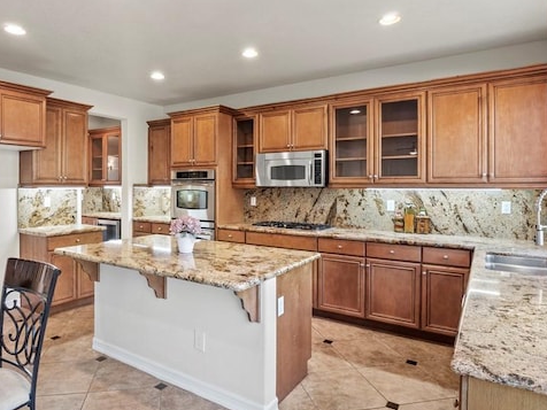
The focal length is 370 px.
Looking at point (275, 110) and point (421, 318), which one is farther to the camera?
point (275, 110)

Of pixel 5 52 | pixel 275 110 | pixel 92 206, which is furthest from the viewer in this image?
pixel 92 206

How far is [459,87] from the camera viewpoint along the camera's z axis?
3.67m

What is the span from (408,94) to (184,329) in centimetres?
308

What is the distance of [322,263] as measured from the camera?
4031 millimetres

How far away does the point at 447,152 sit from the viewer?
3742 millimetres

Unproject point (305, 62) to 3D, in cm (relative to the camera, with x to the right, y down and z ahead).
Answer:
(32, -150, 398)

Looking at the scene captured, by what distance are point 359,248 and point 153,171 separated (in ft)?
11.1

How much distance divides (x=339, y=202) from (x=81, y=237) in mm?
3117

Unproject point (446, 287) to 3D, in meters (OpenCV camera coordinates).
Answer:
(1.51, 0.73, 3.46)

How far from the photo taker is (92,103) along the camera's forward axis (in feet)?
15.9

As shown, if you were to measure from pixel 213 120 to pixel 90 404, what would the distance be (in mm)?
3419

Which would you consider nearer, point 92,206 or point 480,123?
point 480,123

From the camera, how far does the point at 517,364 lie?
1.14 meters

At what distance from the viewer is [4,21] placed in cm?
275

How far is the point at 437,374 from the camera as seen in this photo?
295cm

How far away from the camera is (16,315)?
3855 millimetres

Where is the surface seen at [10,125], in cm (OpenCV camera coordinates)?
(-268, -81, 358)

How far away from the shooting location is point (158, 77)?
4.36 meters

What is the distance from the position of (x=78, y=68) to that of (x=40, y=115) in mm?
660

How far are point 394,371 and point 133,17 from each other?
11.2 feet

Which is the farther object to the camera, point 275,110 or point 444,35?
point 275,110

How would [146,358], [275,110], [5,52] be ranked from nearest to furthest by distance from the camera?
[146,358]
[5,52]
[275,110]
